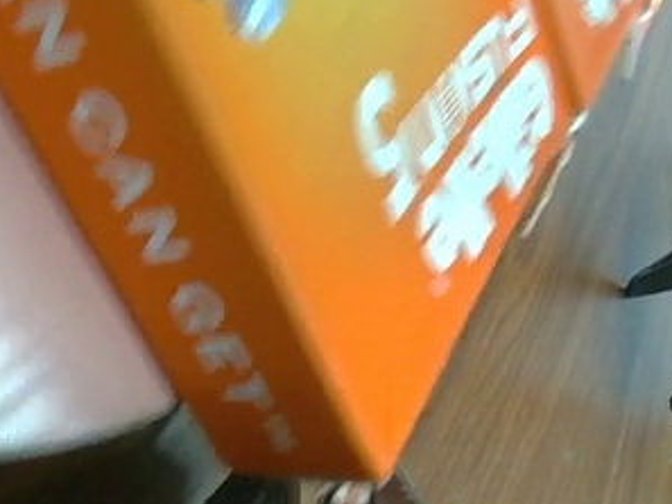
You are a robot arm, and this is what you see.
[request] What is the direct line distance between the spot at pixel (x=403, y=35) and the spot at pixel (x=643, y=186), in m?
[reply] roughly 0.363 meters
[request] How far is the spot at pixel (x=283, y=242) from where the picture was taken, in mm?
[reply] I'd say 94 millimeters.
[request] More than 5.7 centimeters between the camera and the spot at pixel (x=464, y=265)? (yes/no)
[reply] Yes
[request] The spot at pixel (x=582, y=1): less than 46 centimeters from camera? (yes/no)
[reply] Yes
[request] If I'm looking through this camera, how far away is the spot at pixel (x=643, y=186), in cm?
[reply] Looks like 45.2 centimeters.
